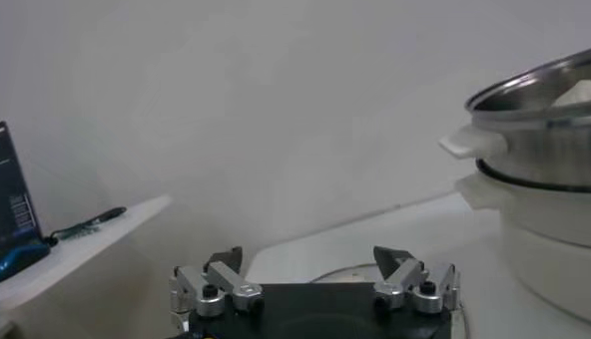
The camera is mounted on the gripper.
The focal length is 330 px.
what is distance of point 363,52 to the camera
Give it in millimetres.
663
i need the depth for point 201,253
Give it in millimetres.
826
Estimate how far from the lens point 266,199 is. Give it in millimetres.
767
